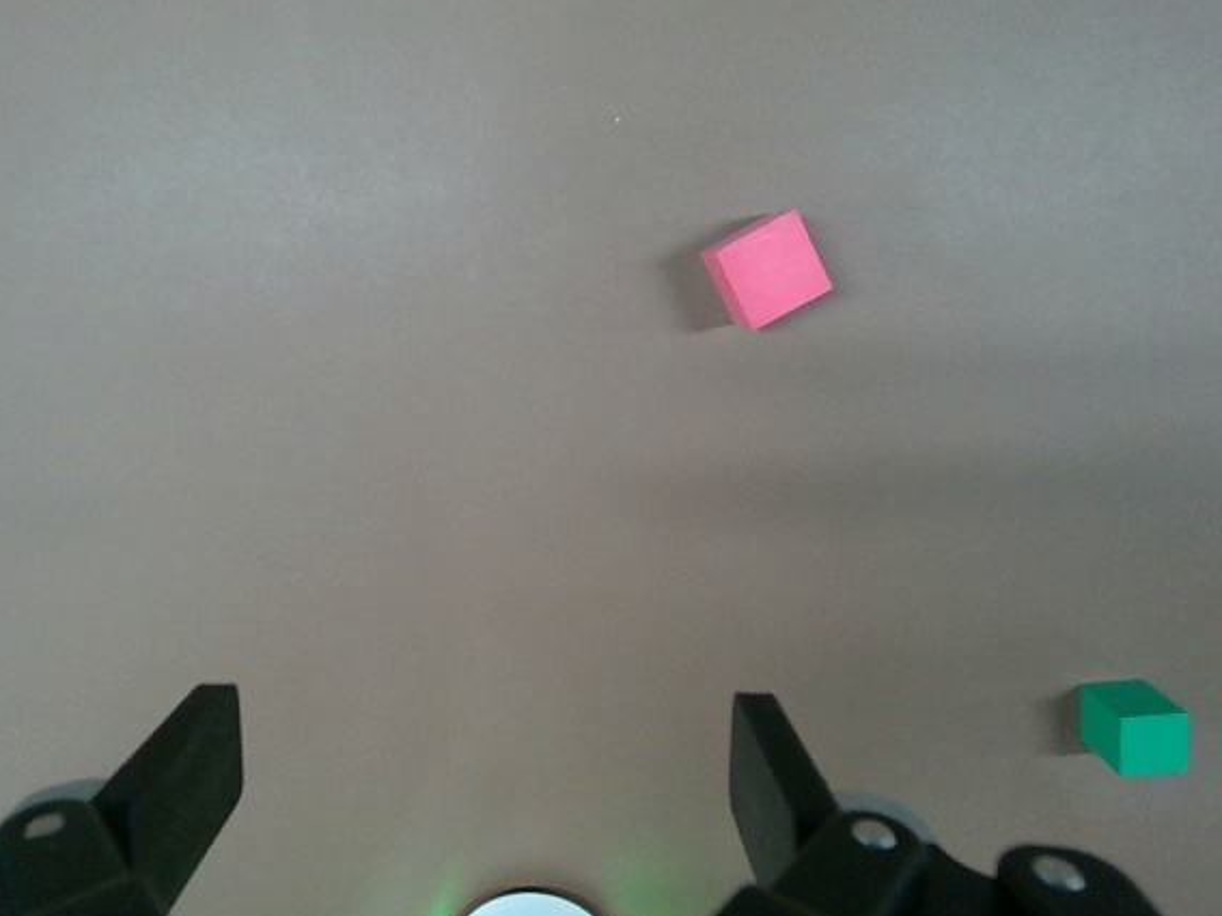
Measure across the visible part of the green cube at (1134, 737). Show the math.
Real size: about 7.0 cm
Opposite edges: (1134, 682), (1134, 774)
Size in pixels = 774 - 682 = 92 px
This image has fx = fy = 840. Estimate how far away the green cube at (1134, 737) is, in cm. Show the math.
Depth = focal length * real size / size in pixels = 840 * 7.0 / 92 = 63.9 cm
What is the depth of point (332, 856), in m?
0.718
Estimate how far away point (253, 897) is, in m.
0.729
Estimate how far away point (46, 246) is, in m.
0.622
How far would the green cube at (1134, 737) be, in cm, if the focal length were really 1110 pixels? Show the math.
Depth = focal length * real size / size in pixels = 1110 * 7.0 / 92 = 84.5 cm
